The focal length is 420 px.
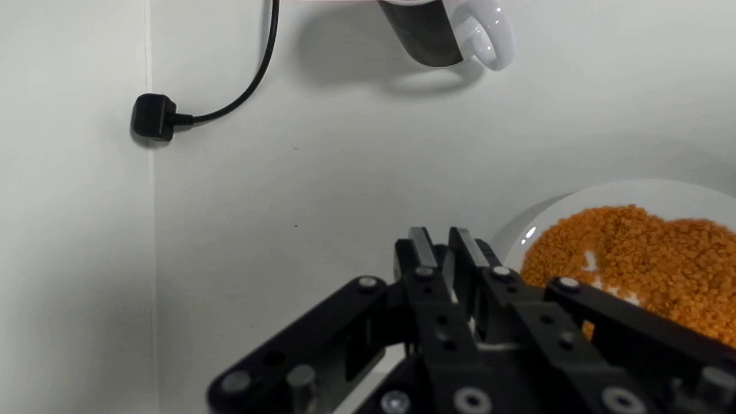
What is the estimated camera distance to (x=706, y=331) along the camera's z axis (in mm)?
265

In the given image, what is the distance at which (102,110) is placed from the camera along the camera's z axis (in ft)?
1.48

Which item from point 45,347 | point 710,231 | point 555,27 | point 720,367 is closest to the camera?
point 720,367

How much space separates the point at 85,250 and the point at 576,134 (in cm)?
46.3

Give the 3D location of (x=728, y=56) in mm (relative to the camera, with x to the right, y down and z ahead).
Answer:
(253, -107, 293)

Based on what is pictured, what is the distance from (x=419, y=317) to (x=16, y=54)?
47.1 cm

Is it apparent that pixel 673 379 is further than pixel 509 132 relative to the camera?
No

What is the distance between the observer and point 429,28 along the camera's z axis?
30.3 centimetres

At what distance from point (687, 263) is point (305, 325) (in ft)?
0.94

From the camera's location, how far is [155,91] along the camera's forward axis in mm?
508

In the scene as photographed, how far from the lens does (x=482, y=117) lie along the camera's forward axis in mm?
350

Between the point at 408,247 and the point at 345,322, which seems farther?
the point at 408,247

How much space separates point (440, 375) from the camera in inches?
3.16

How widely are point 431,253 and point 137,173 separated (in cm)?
44.2

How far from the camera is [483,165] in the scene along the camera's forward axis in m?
0.34

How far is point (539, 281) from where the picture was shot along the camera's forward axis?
0.30m

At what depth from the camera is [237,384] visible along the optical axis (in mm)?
82

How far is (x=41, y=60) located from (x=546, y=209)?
1.574 feet

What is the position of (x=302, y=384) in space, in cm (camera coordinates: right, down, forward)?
(-1.3, 3.6, 8.4)

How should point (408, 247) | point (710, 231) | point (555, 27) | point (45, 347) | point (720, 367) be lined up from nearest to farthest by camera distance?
point (720, 367) → point (408, 247) → point (710, 231) → point (555, 27) → point (45, 347)

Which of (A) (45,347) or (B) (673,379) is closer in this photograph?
(B) (673,379)

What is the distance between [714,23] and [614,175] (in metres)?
0.13

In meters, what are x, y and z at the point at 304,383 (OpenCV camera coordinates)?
(-0.013, 0.036, 0.084)
